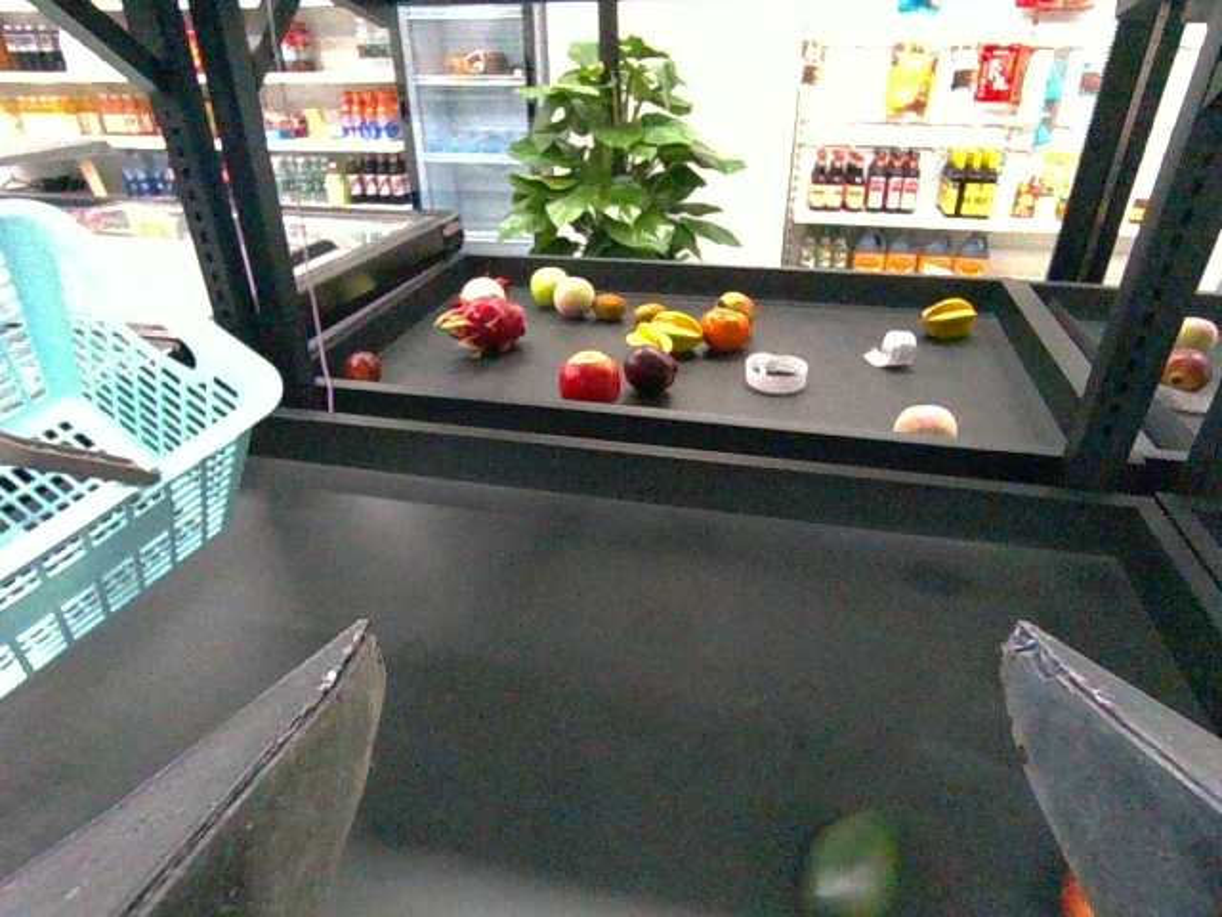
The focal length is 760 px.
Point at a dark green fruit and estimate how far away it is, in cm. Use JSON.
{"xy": [854, 862], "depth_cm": 48.0}
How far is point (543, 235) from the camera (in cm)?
230.2
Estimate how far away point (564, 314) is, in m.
1.479
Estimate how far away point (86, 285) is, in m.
0.572
